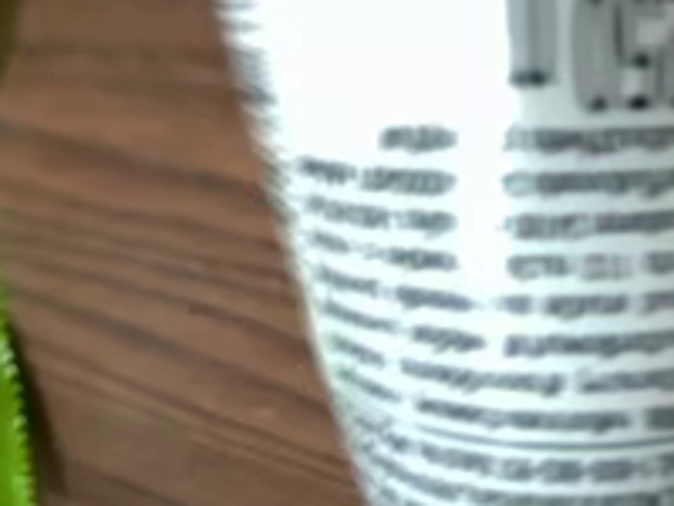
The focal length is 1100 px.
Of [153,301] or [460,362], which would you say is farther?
[153,301]

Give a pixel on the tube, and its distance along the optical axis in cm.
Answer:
(550, 227), 5.5 cm

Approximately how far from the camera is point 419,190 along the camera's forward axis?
0.189 ft

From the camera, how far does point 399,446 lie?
6.4 centimetres

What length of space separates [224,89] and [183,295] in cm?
3.7

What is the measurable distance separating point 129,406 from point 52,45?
0.06 metres

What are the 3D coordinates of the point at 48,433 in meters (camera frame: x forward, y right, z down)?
(0.220, -0.052, 0.034)

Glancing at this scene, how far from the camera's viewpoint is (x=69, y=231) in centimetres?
18.8

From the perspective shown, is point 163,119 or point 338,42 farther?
point 163,119

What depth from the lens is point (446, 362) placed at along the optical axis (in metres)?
0.06

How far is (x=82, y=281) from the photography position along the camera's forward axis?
191 mm

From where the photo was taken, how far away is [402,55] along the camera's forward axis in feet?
0.18

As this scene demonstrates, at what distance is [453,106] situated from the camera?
0.181ft

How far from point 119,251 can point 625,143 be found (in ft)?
0.45

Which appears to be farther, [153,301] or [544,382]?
[153,301]

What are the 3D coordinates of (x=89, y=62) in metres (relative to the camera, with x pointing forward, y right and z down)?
(0.168, -0.033, -0.026)

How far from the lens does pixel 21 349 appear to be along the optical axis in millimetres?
213
